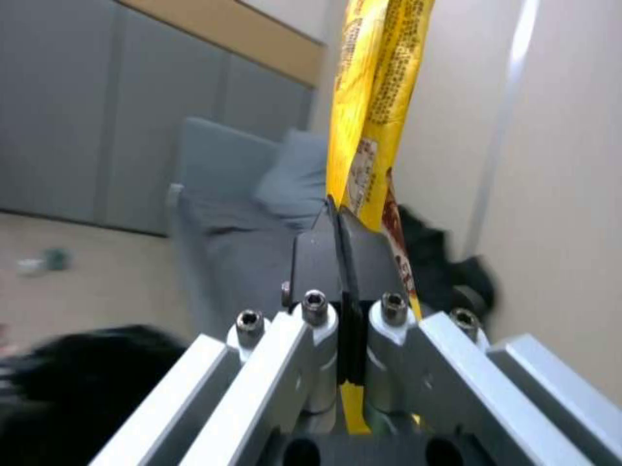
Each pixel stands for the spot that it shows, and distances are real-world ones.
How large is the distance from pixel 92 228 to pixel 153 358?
1.762 m

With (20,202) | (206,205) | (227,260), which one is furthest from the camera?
(20,202)

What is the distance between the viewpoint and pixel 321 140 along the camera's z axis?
1.437m

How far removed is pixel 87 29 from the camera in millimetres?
1541

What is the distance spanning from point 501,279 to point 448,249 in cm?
18.4

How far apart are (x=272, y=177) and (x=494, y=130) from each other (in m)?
0.985

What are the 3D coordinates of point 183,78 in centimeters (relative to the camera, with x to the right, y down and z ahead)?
(-71.4, -65.6, 175.0)

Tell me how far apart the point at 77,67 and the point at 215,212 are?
1.091 metres

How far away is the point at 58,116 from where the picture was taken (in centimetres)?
157.2

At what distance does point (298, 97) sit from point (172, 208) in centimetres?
98.2

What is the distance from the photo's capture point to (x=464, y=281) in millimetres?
980

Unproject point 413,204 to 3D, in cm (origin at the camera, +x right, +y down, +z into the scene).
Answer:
(40.4, -9.4, 127.5)

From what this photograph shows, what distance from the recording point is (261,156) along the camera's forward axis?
70.52 inches

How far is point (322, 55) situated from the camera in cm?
201.9

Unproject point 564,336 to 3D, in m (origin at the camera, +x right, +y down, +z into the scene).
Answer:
(0.644, 0.193, 0.803)

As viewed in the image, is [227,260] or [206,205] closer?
[227,260]

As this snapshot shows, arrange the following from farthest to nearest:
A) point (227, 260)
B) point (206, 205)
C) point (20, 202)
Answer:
point (20, 202)
point (206, 205)
point (227, 260)

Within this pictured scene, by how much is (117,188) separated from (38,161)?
0.352 metres

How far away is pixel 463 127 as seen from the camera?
1.115 metres

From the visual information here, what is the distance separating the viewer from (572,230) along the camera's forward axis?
0.812 meters

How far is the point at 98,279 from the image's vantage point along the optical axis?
3.971ft

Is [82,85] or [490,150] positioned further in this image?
[82,85]

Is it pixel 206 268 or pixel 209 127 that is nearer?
pixel 206 268
